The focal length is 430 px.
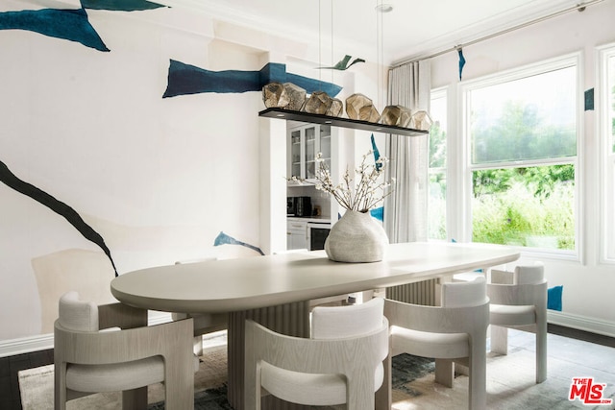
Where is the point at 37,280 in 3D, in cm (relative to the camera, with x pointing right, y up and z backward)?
(-198, -56, -314)

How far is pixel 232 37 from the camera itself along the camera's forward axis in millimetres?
3957

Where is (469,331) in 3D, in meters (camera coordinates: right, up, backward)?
(0.72, -0.56, -1.89)

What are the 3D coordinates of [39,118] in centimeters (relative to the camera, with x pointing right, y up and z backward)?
(-196, 63, -313)

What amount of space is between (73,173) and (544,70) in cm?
407

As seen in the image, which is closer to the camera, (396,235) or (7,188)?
(7,188)

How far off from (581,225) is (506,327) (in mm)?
1403

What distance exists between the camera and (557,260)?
3.71 metres

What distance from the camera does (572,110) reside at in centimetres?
367

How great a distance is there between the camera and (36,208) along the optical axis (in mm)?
3129

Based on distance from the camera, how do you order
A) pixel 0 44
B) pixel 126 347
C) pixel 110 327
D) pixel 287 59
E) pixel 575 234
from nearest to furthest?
pixel 126 347 < pixel 110 327 < pixel 0 44 < pixel 575 234 < pixel 287 59

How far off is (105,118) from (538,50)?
12.4ft

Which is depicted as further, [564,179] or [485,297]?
[564,179]

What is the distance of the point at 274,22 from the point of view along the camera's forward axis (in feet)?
13.6

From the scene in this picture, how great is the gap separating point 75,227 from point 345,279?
244cm

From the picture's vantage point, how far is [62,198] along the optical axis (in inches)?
127

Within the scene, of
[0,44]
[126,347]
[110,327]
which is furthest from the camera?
[0,44]

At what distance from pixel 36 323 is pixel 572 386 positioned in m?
3.56

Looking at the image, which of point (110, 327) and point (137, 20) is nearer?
point (110, 327)

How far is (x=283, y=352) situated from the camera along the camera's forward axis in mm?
1484

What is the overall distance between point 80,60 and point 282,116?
1862 millimetres

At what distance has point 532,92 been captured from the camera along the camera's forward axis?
13.0 feet

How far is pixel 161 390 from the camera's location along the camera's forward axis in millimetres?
2396
